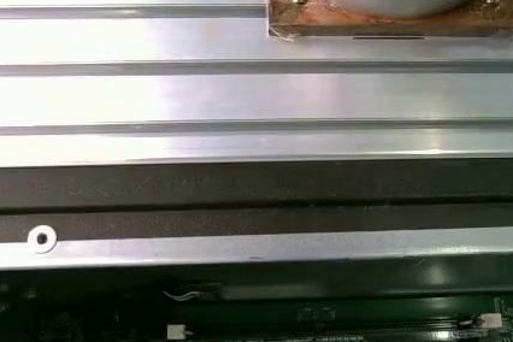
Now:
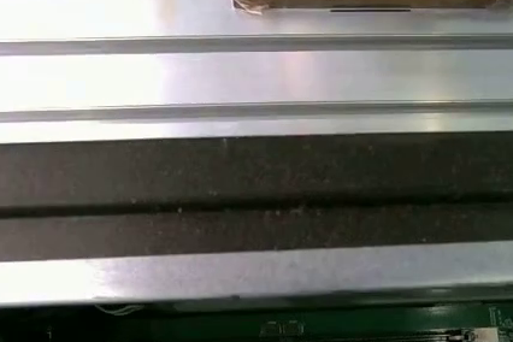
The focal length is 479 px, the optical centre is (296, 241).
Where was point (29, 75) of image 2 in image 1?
[89, 93]
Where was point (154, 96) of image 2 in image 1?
[200, 113]
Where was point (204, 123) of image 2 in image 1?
[243, 136]
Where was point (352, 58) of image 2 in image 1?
[372, 80]
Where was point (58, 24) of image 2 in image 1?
[114, 49]
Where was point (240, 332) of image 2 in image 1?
[280, 317]
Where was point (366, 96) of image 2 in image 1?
[385, 114]
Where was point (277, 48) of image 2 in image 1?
[307, 71]
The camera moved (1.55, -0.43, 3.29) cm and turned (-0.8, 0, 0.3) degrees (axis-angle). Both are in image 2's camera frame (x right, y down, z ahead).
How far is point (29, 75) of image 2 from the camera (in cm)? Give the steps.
Match in image 1: (89, 93)
Lens distortion: small
Without the rotation = (89, 93) rotated by (0.8, 0, -0.3) degrees = (87, 87)
Parallax in x = 87 − 29 = 58 px
Pixels from centre = 87 − 296 = -209 px
Depth = (focal length × move right − pixels from centre × move ahead) / parallax = (479 × 1.55 − (-209) × 3.29) / 58 = (742.45 − (-687.61)) / 58 = 1430.06 / 58 = 24.7 cm
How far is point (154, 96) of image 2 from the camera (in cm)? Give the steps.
Match in image 1: (200, 113)
Lens distortion: small
Without the rotation = (200, 113) rotated by (0.8, 0, -0.3) degrees = (199, 106)
Parallax in x = 199 − 154 = 45 px
Pixels from centre = 199 − 296 = -97 px
Depth = (focal length × move right − pixels from centre × move ahead) / parallax = (479 × 1.55 − (-97) × 3.29) / 45 = (742.45 − (-319.13)) / 45 = 1061.58 / 45 = 23.6 cm
